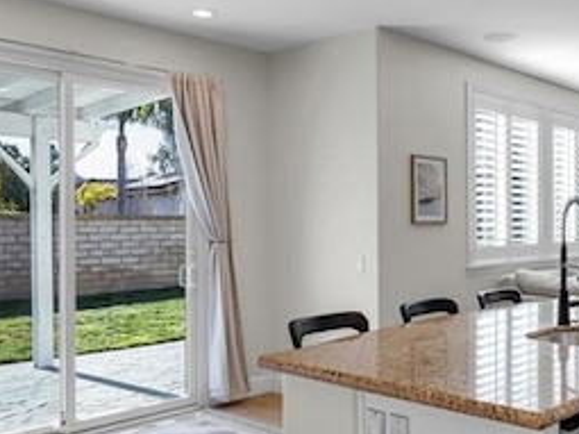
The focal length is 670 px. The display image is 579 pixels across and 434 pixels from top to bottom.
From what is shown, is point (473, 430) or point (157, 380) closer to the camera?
point (473, 430)

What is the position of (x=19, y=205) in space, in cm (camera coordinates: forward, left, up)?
(450, 157, 6)

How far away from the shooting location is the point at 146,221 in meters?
5.01

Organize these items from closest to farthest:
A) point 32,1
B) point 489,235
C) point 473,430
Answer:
point 473,430
point 32,1
point 489,235

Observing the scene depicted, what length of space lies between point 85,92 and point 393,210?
6.99 feet

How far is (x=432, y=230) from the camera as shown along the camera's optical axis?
492 centimetres

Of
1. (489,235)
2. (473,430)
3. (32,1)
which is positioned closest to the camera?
(473,430)

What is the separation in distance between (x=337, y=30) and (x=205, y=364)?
257cm

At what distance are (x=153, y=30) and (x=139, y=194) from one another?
1.12m

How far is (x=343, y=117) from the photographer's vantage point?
4809 millimetres

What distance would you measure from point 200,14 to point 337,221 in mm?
1630

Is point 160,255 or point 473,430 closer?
point 473,430

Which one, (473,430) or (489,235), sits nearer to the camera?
(473,430)

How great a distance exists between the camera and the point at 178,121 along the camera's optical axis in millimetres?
4891

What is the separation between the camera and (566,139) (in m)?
6.30

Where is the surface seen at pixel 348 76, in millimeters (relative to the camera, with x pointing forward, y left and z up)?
(4781, -445, 991)

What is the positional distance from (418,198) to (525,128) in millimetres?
1700

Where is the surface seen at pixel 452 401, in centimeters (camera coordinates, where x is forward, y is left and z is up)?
(159, -40, -45)

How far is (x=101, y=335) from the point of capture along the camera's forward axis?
482 cm

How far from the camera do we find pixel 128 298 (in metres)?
4.94

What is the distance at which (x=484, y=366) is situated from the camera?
1.90m

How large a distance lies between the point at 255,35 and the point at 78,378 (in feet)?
8.55

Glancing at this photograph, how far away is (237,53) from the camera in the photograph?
17.4 feet
